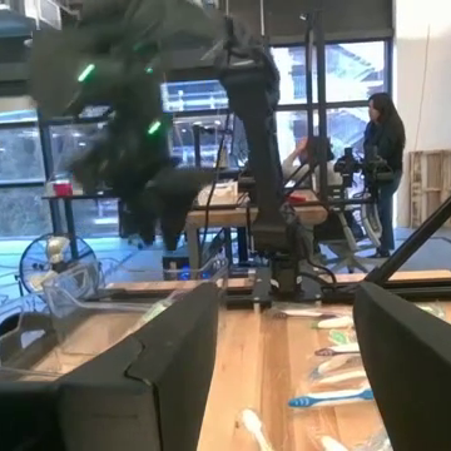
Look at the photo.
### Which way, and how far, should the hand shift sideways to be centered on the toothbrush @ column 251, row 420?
To line the gripper up with the toothbrush @ column 251, row 420, it needs to move 1.5 centimetres left.

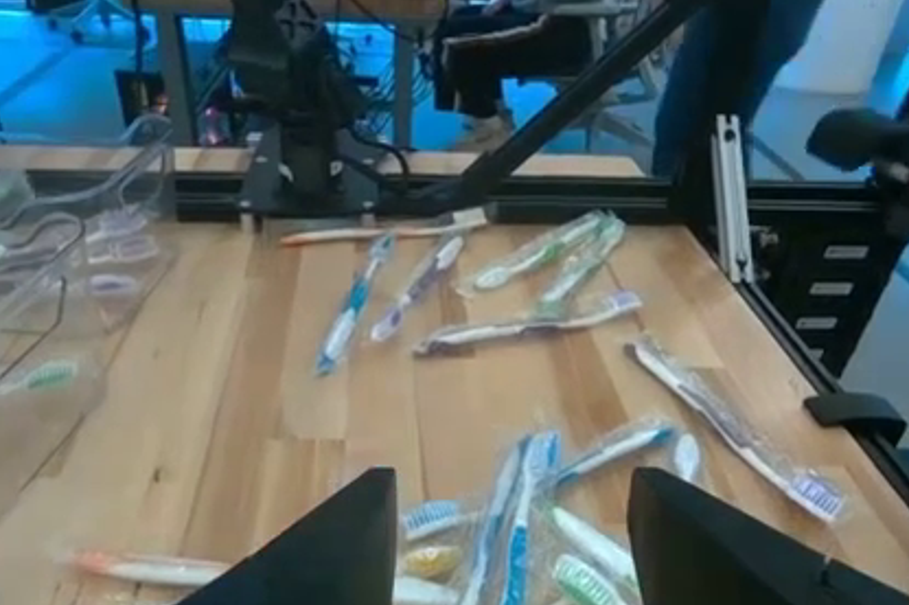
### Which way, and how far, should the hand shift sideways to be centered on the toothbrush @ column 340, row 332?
To line the gripper up with the toothbrush @ column 340, row 332, it needs to move 9.6 centimetres left.

